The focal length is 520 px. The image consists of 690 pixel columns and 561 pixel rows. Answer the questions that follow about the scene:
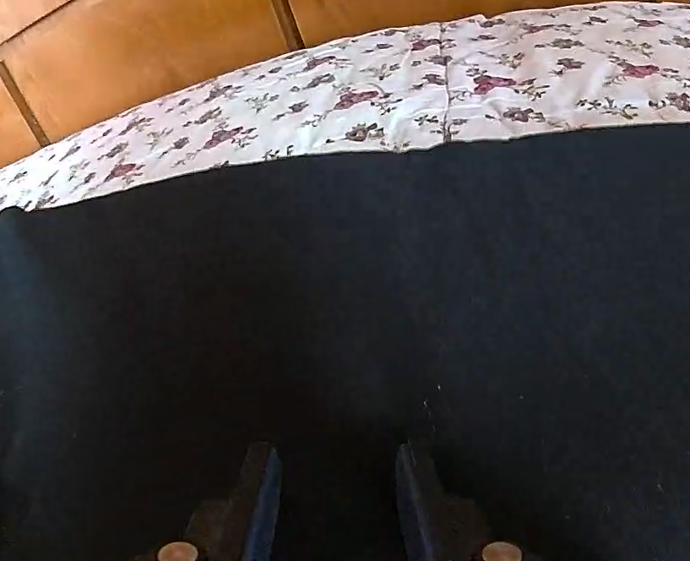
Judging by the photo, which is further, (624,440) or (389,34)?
(389,34)

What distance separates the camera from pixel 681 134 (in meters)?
0.20

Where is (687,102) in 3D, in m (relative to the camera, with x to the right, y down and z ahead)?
(0.196, -0.105, 0.238)

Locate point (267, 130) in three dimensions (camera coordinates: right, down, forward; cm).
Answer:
(-5.3, -10.4, 34.5)

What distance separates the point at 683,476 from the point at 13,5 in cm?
76.5

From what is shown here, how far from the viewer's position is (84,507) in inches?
5.80

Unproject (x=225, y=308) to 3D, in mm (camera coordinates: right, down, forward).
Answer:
(-45, 11, 194)

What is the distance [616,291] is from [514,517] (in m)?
0.08

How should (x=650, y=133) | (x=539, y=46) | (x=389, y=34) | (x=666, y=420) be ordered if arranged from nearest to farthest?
(x=666, y=420)
(x=650, y=133)
(x=539, y=46)
(x=389, y=34)

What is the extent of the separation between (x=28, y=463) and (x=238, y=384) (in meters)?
0.09

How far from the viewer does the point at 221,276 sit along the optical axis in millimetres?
206

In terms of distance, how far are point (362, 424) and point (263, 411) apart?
0.03 meters

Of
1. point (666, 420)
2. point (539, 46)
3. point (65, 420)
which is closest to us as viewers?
point (666, 420)

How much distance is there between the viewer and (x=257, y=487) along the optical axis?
97 mm

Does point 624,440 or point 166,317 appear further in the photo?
point 166,317

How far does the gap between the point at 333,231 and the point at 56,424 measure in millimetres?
135

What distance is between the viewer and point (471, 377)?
0.15 meters

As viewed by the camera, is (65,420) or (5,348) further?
(5,348)

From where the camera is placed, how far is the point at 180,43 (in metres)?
0.54

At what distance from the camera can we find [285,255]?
0.662 ft

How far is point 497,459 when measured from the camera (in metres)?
0.13

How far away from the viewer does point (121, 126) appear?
501 millimetres

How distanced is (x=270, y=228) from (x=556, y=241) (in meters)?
0.11
